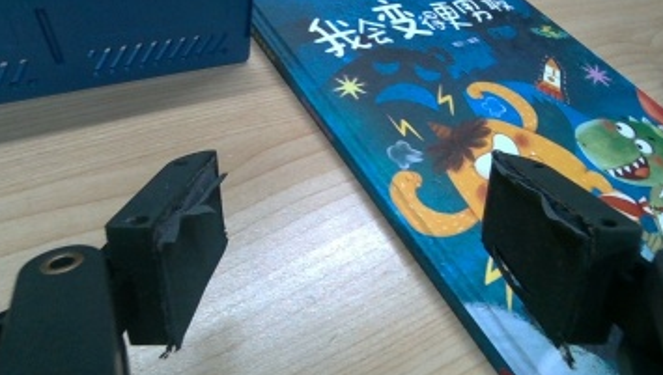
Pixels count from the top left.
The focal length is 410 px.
Pixel (101, 111) and pixel (239, 353): distance, in inches?
About 4.8 inches.
For this image, determine the depth of pixel (25, 232). I need it in inches.
About 5.5 inches.
Please estimate how far pixel (408, 234) lies from pixel (103, 163). I need it in inches.
About 5.0 inches.
how far away is pixel (408, 234) from the camera in this shot
I need it in inches.
About 6.6 inches.
Distance, pixel (200, 262) to pixel (639, 150), in inches?
About 9.9 inches.
Which of these two is further from the camera: pixel (103, 163), pixel (200, 262)?
Pixel (103, 163).
Which sits further from the lens, pixel (101, 111) or pixel (639, 150)?
Pixel (639, 150).
